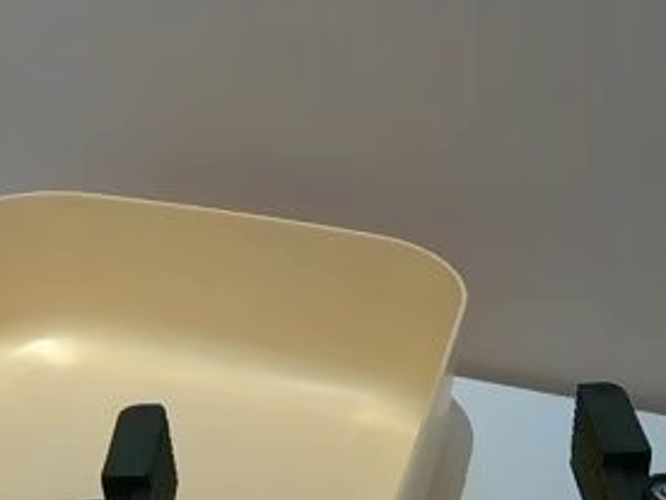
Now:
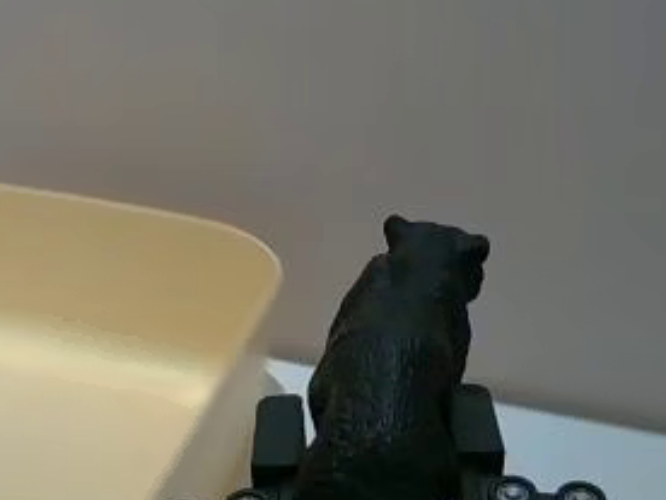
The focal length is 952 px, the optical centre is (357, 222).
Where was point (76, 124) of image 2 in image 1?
[236, 139]
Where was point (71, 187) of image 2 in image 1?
[232, 203]
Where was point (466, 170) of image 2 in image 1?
[653, 175]
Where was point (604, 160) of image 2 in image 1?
out of view
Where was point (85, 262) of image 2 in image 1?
[253, 281]
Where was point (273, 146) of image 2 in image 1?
[443, 155]
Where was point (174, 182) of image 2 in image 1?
[339, 195]
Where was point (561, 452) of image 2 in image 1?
out of view
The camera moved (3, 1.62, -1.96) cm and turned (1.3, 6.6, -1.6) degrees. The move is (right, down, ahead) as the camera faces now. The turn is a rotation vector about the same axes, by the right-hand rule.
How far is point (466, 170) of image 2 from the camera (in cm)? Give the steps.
In image 1: (653, 175)
Lens distortion: small
With the camera's turn undone = (653, 175) rotated by (-1.3, -6.6, 1.6) degrees = (537, 204)
Shift in x = 537 − 466 = 71 px
Pixels from centre = 537 − 357 = 180 px
Depth = (focal length × move right − pixels from centre × move ahead) ÷ shift = (952 × 3 − 180 × (-1.96)) ÷ 71 = (2856 − (-352.8)) ÷ 71 = 3208.8 ÷ 71 = 45.2 cm
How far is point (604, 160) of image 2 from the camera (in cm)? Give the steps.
In image 1: out of view, so can't triangulate
Estimated depth ≈ 43.3 cm
